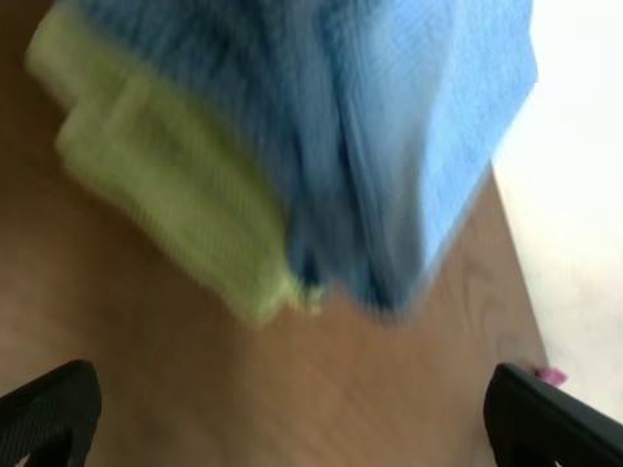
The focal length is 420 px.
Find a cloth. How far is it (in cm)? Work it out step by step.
Location: (148, 147)
Endpoints: (30, 46), (288, 266)
Size in the image = √((288 − 30)² + (266 − 46)²) = 339 px
Actual size ≈ 11.5 cm
Distance from the camera = focal length × actual size ÷ size in the image = 420 × 11.5 ÷ 339 = 14.2 cm
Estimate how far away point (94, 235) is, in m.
0.168
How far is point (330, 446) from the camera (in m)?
0.320
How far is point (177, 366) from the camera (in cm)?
20.7
